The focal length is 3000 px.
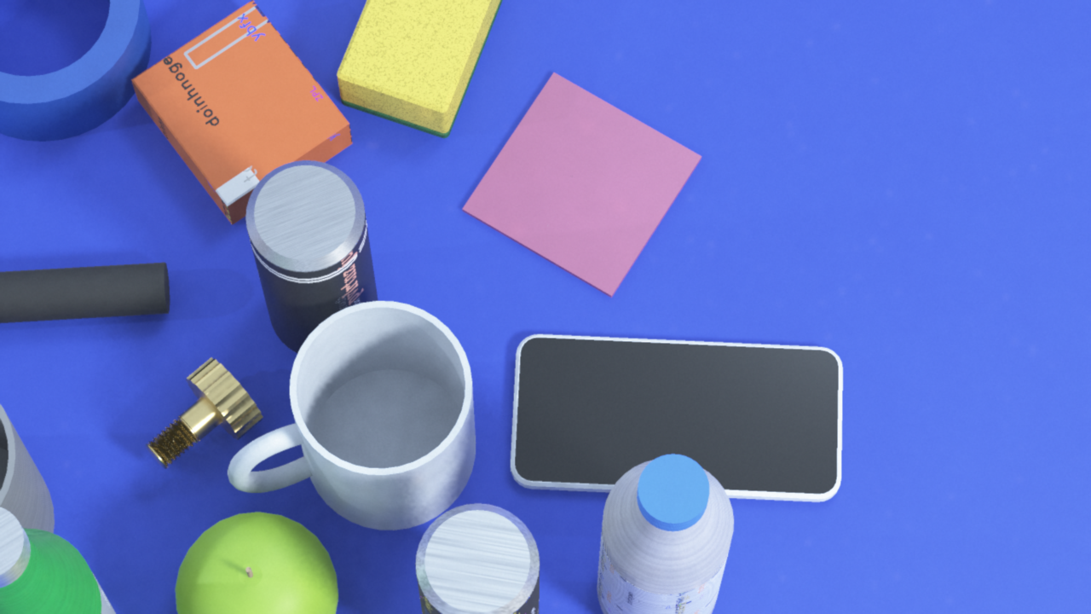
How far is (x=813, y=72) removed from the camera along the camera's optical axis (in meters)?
1.500

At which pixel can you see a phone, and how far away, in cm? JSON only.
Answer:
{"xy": [678, 407], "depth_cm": 143.4}

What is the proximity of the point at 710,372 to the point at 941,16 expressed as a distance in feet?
0.740

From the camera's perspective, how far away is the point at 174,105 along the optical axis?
1463mm

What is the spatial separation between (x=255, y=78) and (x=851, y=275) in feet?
1.008

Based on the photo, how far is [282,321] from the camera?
140.7 cm

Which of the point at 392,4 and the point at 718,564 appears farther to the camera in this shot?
the point at 392,4

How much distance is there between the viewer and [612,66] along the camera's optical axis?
4.921ft

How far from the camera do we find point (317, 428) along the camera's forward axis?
1.434 metres

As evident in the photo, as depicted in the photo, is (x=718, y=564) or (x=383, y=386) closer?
(x=718, y=564)

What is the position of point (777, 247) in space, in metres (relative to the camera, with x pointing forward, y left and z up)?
(1.469, -0.114, 0.029)

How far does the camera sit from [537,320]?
1456mm

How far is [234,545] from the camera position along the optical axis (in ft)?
4.432

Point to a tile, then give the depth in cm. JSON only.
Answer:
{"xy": [582, 184], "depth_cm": 147.6}

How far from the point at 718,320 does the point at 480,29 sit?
0.185 meters

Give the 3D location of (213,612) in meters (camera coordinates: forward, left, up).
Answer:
(1.344, 0.149, -0.137)

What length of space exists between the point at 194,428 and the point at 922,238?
0.367 meters

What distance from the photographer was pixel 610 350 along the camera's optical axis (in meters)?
1.443
